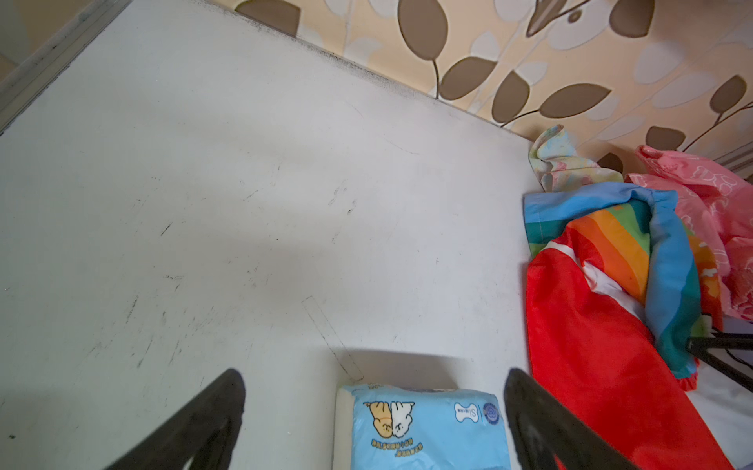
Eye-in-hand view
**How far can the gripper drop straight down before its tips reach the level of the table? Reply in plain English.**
The tips are 0.167 m up.

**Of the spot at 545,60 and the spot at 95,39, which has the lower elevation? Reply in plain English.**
The spot at 95,39 is lower.

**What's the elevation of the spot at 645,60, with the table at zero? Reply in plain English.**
It's 0.177 m up.

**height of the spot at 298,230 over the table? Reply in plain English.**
It's 0.000 m up.

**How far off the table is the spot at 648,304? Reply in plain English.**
Its height is 0.049 m.

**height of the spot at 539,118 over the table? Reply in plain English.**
Its height is 0.031 m.

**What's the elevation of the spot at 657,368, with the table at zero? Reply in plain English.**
It's 0.064 m up.

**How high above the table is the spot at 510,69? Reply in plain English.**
It's 0.082 m up.

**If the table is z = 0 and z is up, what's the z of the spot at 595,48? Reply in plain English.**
Its height is 0.158 m.

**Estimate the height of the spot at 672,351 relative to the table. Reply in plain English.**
Its height is 0.061 m.

